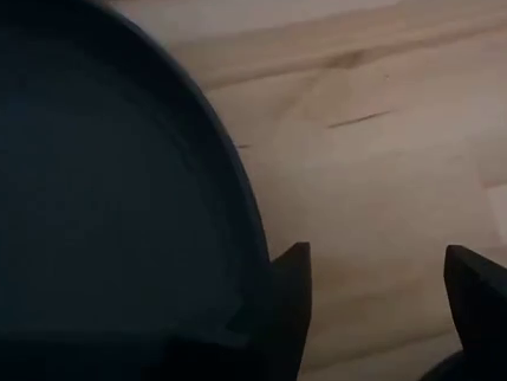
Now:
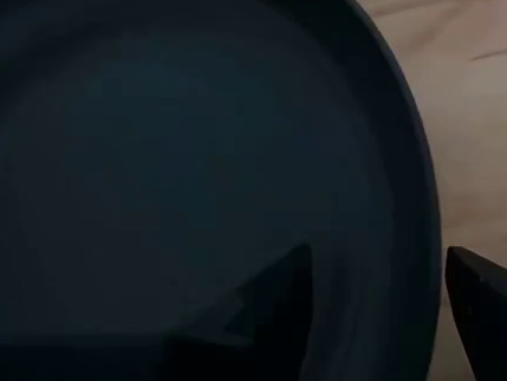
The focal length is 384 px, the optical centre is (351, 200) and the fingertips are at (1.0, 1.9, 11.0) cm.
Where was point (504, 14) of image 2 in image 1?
[356, 85]
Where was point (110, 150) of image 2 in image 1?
out of view
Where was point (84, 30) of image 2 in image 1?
out of view
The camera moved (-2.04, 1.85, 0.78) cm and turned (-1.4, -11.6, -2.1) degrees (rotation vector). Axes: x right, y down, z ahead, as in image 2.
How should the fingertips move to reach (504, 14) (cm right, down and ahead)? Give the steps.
Match in image 1: (356, 85)
Lens distortion: small
With the camera's turn undone = (356, 85) rotated by (1.4, 11.6, 2.1) degrees = (440, 73)
Parallax in x = 440 - 504 = -64 px
Pixels from centre = 440 - 351 = 89 px
Depth = (focal length × move right - pixels from centre × move ahead) / parallax = (384 × (-2.04) - 89 × 0.78) / (-64) = (-783.36 - 69.42) / (-64) = -852.78 / (-64) = 13.3 cm
Right of the camera = (x - centre x) × depth / focal length = (504 - 351) × 13.3 / 384 = 5.3 cm
Down from the camera = (y - centre y) × depth / focal length = (14 - 200) × 13.3 / 384 = -6.4 cm
From the fingertips = (right, down, depth) - fingertips = (5.3, -6.4, 13.3) - (1.0, 1.9, 11.0) = (4.3, -8.3, 2.3) cm
If I closed now, would that point be between the fingertips? no
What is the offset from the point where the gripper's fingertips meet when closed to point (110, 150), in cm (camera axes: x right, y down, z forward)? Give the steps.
Match in image 1: out of view, so can't triangulate
Depth ≈ 14.2 cm
Right of the camera = (x - centre x) × depth / focal length = (110 - 351) × 14.2 / 384 = -8.9 cm
Down from the camera = (y - centre y) × depth / focal length = (150 - 200) × 14.2 / 384 = -1.8 cm
From the fingertips = (right, down, depth) - fingertips = (-8.9, -1.8, 14.2) - (1.0, 1.9, 11.0) = (-9.9, -3.7, 3.2) cm
If I closed now, would that point be between the fingertips? no
